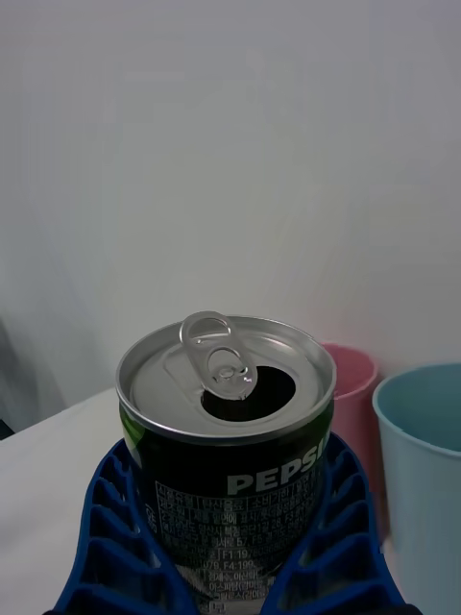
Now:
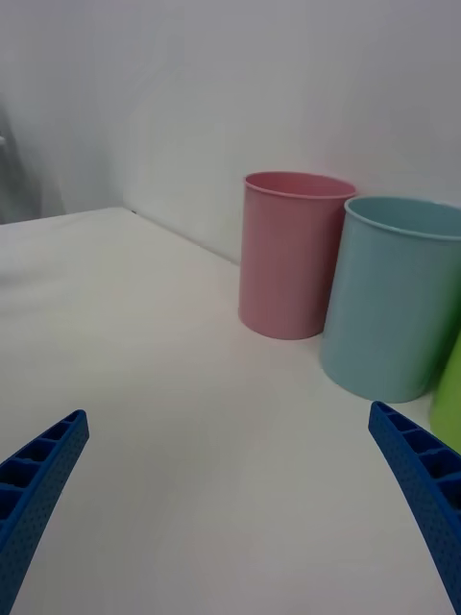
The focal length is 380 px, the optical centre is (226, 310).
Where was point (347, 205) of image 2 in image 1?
[376, 402]
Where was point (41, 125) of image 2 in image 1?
[29, 317]
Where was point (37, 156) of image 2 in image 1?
[29, 345]
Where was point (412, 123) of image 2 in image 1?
[415, 284]
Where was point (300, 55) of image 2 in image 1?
[268, 233]
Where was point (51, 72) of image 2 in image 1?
[32, 272]
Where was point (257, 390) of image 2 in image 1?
out of view
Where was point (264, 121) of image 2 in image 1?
[247, 297]
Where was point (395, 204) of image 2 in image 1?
[428, 377]
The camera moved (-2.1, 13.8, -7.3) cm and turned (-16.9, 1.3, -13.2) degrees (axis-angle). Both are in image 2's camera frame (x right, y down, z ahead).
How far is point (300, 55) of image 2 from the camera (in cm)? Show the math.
In image 1: (268, 233)
Lens distortion: too large to triangulate
Estimated depth ≈ 56.4 cm
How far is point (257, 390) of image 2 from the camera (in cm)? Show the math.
In image 1: out of view, so can't triangulate
Estimated depth ≈ 48.4 cm
